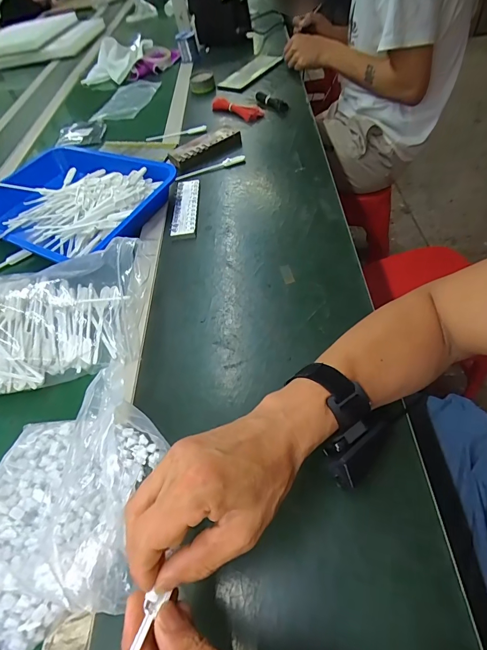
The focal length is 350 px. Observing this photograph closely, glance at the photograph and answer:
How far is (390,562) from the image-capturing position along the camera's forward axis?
0.283 meters

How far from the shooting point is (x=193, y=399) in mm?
396

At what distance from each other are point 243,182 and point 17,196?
41.5 cm

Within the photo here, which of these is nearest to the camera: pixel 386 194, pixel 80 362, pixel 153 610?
pixel 153 610

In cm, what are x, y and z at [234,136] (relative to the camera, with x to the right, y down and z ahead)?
(-1.8, -36.4, 67.0)

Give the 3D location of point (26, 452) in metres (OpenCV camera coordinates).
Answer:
(-0.211, 0.124, 0.338)

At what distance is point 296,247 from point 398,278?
1.561 ft

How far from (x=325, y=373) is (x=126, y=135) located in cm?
79.6

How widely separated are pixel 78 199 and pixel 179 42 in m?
0.632

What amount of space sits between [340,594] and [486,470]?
281 mm

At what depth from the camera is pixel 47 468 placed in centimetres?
33.3

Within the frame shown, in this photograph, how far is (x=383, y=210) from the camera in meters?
1.117

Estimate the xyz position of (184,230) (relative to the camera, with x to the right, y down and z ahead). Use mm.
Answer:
(-93, -149, 547)

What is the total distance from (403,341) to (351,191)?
32.59 inches

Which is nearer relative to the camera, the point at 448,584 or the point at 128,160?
the point at 448,584

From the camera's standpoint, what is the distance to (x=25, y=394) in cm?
43.0

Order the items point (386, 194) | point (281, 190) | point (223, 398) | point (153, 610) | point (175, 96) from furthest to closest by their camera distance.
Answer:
point (386, 194)
point (175, 96)
point (281, 190)
point (223, 398)
point (153, 610)

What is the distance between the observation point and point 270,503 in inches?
9.15

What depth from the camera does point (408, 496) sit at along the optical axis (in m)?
0.305

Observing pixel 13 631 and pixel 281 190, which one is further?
pixel 281 190

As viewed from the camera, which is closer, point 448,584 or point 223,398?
point 448,584

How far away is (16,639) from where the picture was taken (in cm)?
27.4

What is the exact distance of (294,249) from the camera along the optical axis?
0.505m
